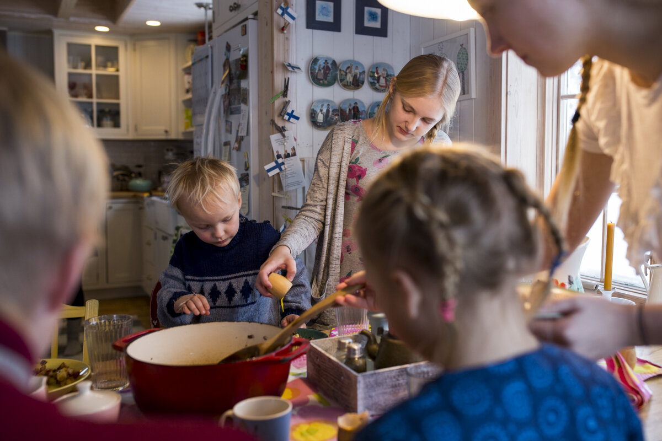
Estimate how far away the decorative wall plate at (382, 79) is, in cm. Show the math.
Opposite edges: (380, 62), (381, 92)
Real span ≈ 16.2 cm
Span in pixels = √((381 - 380)² + (92 - 62)²) = 30 px
Focal length ≈ 540 px
Depth = focal length × real span / span in pixels = 540 × 16.2 / 30 = 291.6 cm
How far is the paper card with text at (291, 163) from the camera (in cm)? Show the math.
Opposite edges: (280, 133), (294, 189)
Real span ≈ 29.2 cm
Span in pixels = √((294 - 280)² + (189 - 133)²) = 58 px
Depth = focal length × real span / span in pixels = 540 × 29.2 / 58 = 271.9 cm
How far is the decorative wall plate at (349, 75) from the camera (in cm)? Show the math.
Opposite edges: (351, 59), (351, 90)
Real span ≈ 16.3 cm
Span in pixels = 90 - 59 = 31 px
Depth = focal length × real span / span in pixels = 540 × 16.3 / 31 = 283.9 cm
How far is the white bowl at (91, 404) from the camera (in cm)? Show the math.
Opposite edges: (53, 401), (118, 414)
Real span ≈ 10.1 cm
Span in pixels = √((118 - 53)² + (414 - 401)²) = 66 px
Depth = focal length × real span / span in pixels = 540 × 10.1 / 66 = 82.6 cm
